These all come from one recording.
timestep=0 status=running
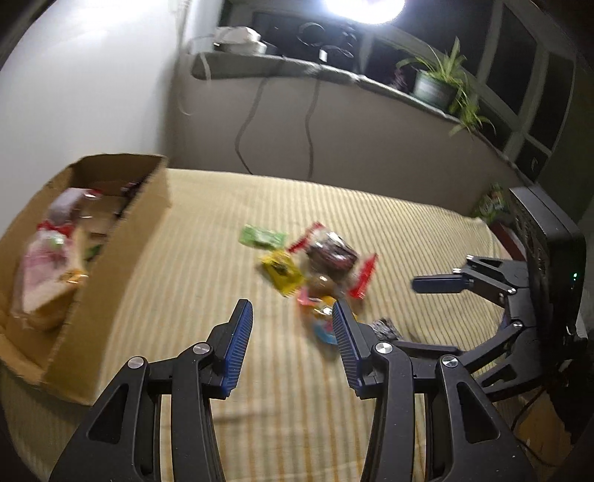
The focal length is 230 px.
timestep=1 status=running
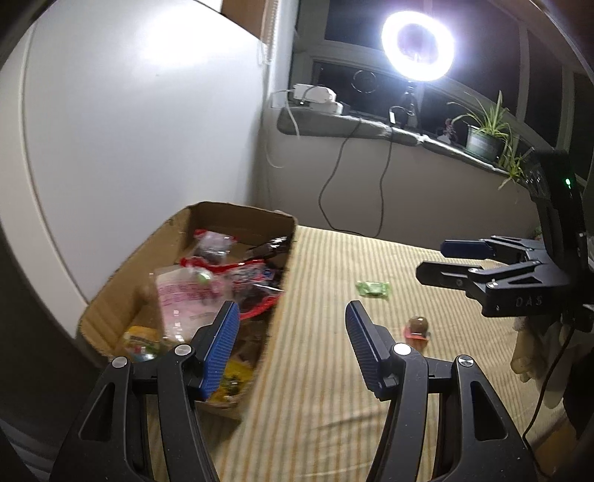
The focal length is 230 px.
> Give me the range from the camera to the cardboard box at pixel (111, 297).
Approximately 17.7 centimeters.
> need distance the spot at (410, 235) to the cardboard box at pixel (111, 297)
Approximately 81.2 centimeters.
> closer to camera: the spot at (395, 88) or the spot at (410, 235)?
The spot at (410, 235).
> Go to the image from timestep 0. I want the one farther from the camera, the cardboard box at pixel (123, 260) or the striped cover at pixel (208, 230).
The striped cover.
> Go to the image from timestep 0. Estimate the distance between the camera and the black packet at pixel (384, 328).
Approximately 18.3 centimeters.
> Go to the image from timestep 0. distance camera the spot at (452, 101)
Approximately 48.3 centimeters.
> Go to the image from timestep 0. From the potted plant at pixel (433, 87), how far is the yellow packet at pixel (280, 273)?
Approximately 74.9 centimeters.
